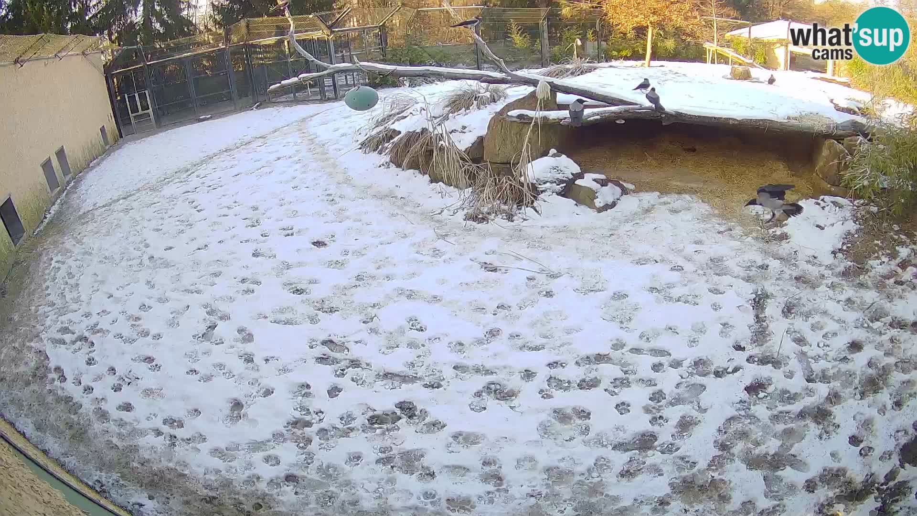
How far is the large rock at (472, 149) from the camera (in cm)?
595.7
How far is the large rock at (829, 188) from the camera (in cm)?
502.3
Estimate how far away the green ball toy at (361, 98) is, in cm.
492.2
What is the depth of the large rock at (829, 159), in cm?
502.7
